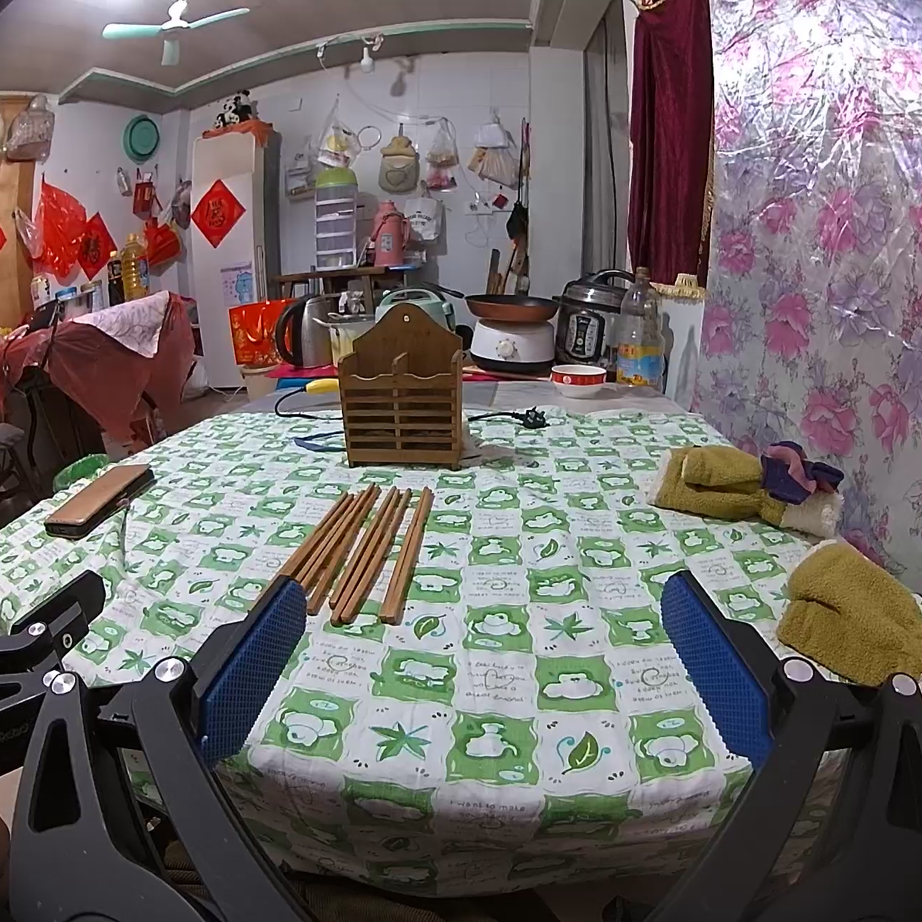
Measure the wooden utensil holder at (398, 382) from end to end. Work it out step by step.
True size ≈ 20.2 cm
Opposite edges: (400, 304), (400, 463)
Size in the image = 463 - 304 = 159 px
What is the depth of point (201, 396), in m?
2.529
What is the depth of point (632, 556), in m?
0.349
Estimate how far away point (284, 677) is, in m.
0.213
